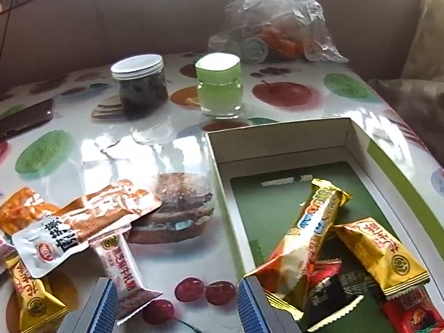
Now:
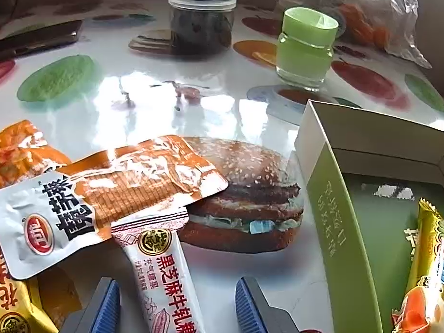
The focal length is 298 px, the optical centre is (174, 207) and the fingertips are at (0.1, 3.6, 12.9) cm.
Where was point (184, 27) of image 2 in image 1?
[129, 91]
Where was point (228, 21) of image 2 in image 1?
[161, 79]
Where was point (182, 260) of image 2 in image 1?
[126, 249]
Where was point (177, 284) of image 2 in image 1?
[124, 261]
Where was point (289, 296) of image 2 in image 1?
[203, 263]
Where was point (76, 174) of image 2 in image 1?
[64, 215]
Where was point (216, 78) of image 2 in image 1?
[157, 128]
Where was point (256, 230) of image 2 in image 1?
[180, 227]
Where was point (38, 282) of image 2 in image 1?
[48, 279]
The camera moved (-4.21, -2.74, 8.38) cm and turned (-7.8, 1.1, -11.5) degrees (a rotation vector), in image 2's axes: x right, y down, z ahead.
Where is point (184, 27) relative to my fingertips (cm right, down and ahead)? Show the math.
Same point in image 1: (129, 91)
Lens distortion: too large to triangulate
Depth ≈ 26.3 cm
Right of the camera ≈ 0.9 cm
Down from the camera ≈ -18.3 cm
Offset = (right, down, depth) - fingertips = (0.9, -18.3, 26.3) - (0.1, 3.6, 12.9) = (0.8, -21.9, 13.4) cm
Is that point where the fingertips would close? no
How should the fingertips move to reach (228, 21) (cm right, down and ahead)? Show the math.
Same point in image 1: (161, 79)
Lens distortion: too large to triangulate
Depth ≈ 26.0 cm
Right of the camera ≈ 5.5 cm
Down from the camera ≈ -19.0 cm
Offset = (right, down, depth) - fingertips = (5.5, -19.0, 26.0) - (0.1, 3.6, 12.9) = (5.4, -22.6, 13.1) cm
Is that point where the fingertips would close? no
